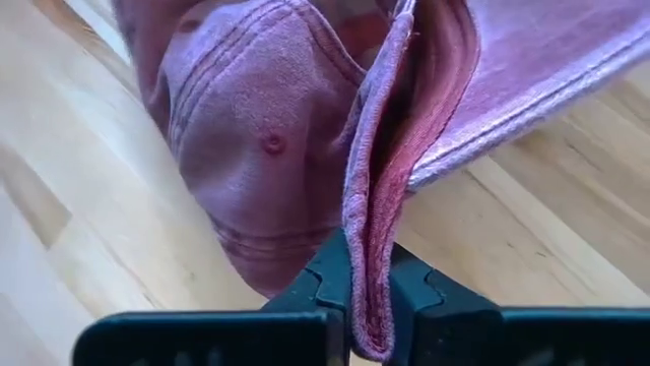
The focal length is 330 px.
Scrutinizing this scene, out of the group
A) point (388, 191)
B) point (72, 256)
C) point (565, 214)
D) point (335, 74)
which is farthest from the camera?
point (72, 256)

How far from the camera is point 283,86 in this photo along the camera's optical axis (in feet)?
0.366

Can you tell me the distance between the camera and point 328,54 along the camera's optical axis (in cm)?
11.2

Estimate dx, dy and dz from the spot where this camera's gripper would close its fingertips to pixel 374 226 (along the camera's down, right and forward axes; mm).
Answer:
(-8, 1, -25)

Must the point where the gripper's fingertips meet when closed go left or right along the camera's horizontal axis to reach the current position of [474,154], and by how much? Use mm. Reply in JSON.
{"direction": "right", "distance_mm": 30}

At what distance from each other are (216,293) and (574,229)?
0.565 feet

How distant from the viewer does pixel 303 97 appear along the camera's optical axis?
0.368ft

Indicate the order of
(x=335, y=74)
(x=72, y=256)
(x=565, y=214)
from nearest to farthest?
1. (x=335, y=74)
2. (x=565, y=214)
3. (x=72, y=256)

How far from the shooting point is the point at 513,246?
14.0 cm

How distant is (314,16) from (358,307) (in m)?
0.093

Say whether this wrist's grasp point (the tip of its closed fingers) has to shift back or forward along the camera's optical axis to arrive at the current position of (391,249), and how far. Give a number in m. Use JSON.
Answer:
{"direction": "back", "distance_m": 0.027}

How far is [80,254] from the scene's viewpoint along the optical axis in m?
0.200

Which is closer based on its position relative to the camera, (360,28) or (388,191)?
(388,191)

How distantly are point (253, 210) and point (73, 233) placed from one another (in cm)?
15.4

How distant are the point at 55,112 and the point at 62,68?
2.7 centimetres

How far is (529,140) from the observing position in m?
0.136

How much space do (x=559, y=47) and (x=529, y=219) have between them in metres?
0.067

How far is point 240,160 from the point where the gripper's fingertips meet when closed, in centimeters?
5.1

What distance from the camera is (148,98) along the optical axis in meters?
0.144

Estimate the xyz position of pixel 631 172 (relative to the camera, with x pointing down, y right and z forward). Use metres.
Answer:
(-0.005, 0.118, 0.127)

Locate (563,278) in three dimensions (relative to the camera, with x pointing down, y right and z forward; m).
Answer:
(0.039, 0.097, 0.136)

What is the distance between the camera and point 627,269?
0.130 m

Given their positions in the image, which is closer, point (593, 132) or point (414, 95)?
point (414, 95)

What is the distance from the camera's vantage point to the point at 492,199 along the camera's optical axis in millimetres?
141

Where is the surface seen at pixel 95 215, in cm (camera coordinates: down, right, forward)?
(1.8, -14.0, 19.5)

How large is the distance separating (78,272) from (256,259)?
14.8cm

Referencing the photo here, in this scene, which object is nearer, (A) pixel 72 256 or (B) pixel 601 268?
(B) pixel 601 268
